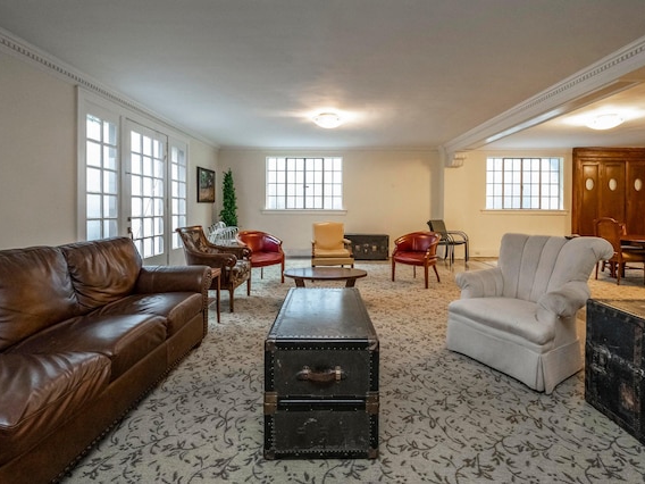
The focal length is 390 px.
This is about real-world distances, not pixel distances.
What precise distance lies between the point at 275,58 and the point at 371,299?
296 centimetres

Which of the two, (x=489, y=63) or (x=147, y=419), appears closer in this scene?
(x=147, y=419)

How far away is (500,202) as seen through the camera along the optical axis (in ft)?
29.7

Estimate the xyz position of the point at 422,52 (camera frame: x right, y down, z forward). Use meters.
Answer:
(0.88, -1.66, 3.42)

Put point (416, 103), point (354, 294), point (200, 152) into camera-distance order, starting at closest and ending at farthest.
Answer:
point (354, 294) < point (416, 103) < point (200, 152)

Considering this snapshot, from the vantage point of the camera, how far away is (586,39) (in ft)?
10.2

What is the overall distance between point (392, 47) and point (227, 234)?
5734mm

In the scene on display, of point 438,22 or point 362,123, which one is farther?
point 362,123

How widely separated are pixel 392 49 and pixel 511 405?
286 cm

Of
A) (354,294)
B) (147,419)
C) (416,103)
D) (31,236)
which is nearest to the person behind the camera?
(147,419)

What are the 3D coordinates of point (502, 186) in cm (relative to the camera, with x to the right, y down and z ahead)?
(419, -128, 905)

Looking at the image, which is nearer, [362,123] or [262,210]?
[362,123]

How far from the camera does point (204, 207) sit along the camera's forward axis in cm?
801

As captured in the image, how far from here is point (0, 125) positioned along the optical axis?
3173 mm

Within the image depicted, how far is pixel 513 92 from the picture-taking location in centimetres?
456

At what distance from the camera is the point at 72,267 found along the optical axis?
2.72 metres

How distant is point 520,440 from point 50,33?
14.1 ft

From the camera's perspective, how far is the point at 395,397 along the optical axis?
241cm

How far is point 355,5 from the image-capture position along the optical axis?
2629mm

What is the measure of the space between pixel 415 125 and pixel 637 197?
600 centimetres

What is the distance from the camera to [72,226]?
4.03 meters

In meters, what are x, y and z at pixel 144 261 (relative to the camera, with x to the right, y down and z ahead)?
(-2.51, 0.28, 5.58)

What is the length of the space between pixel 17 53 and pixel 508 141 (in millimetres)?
7811
